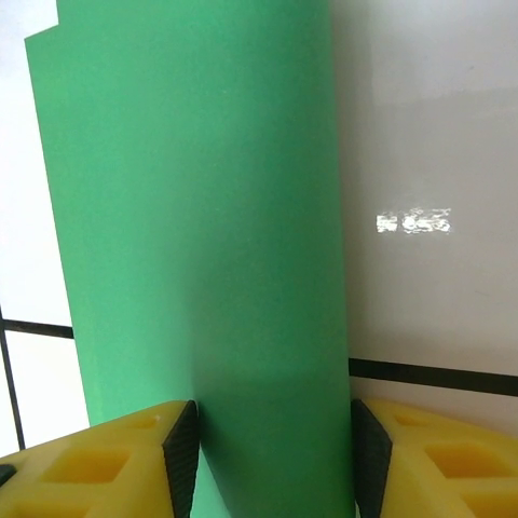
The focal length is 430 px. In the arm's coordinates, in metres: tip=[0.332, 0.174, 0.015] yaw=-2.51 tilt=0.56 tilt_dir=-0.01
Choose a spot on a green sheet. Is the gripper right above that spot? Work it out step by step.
Green sheet: pixel (187, 110)
Spot straight below the gripper: (276, 420)
Error right in the picture ≈ -0.012 m
Error up in the picture ≈ 0.065 m
Picture right, in the arm's axes = (cos(yaw), sin(yaw)) = (cos(-2.51), sin(-2.51)) = (-0.807, -0.590)
Picture up, in the arm's axes = (-sin(yaw), cos(yaw)) = (0.590, -0.807)
Move = error right · picture right + error up · picture up = -0.012 · (-0.807, -0.590) + 0.065 · (0.590, -0.807) = (0.048, -0.045) m
Goal = tip + move = (0.332, 0.174) + (0.048, -0.045) = (0.380, 0.129) m
Distance to move = √(0.048² + (-0.045)²) = 0.066 m
Lined up (within 0.02 m)? 0.066 ≥ 0.02, so no
